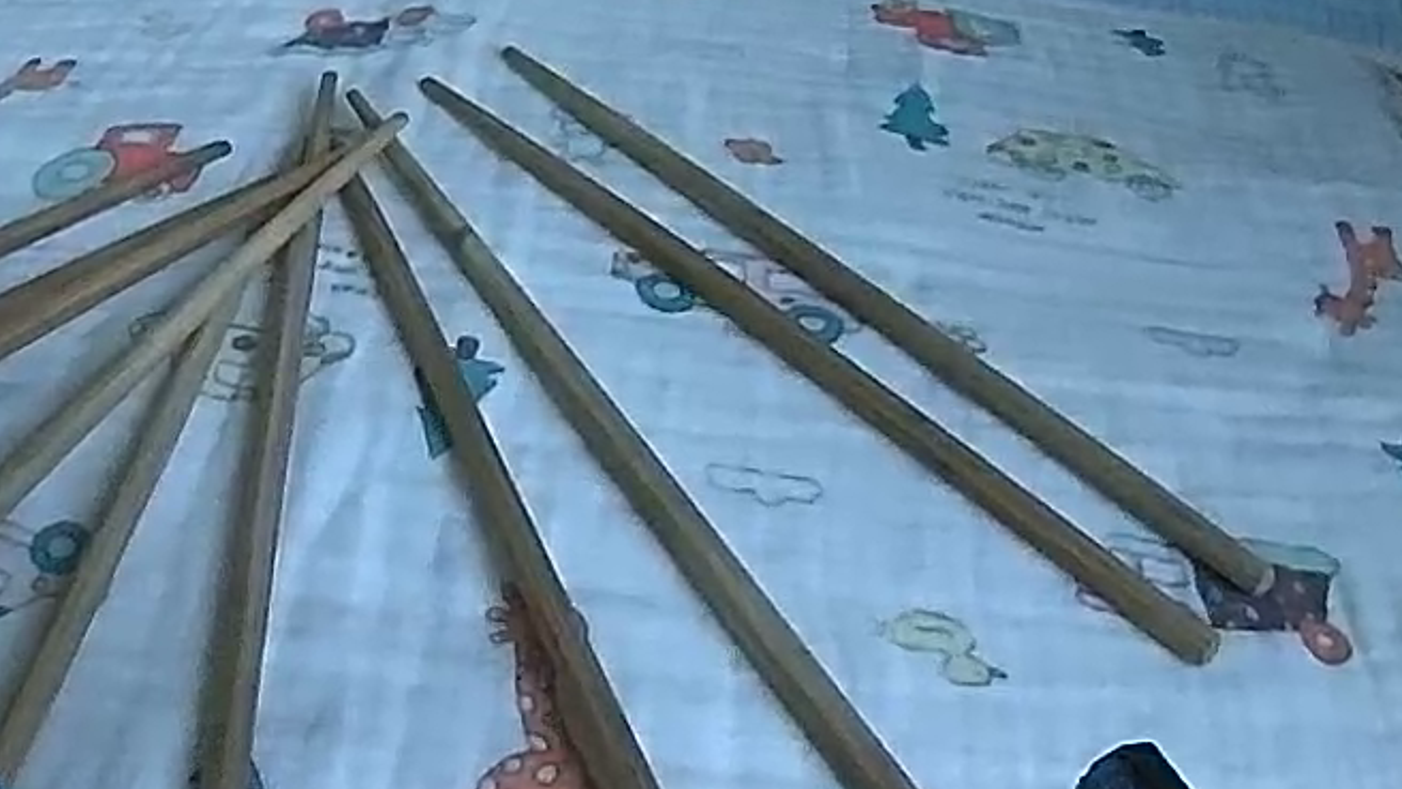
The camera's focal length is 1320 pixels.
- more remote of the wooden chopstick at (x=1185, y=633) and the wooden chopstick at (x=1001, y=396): The wooden chopstick at (x=1001, y=396)
